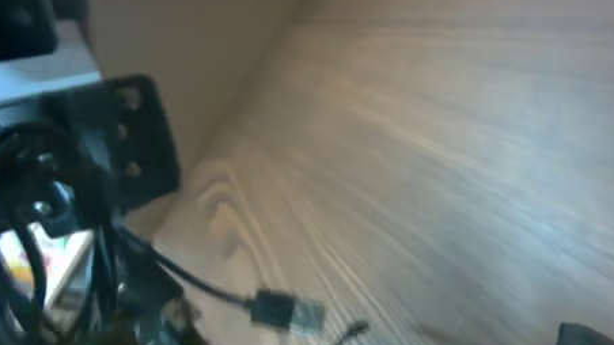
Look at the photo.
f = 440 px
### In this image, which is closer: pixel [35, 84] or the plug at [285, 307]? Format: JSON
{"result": "plug at [285, 307]"}

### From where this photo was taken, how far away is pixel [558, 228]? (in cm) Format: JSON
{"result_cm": 28.2}

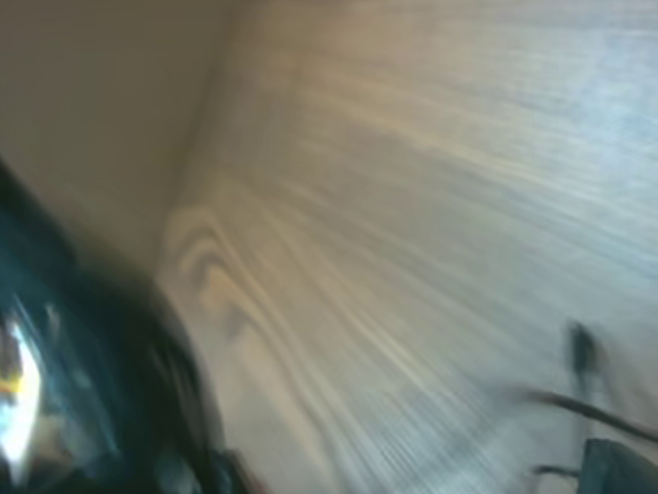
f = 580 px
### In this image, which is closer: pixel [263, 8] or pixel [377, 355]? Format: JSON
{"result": "pixel [377, 355]"}

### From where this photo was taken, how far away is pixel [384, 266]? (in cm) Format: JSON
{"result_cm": 44.2}

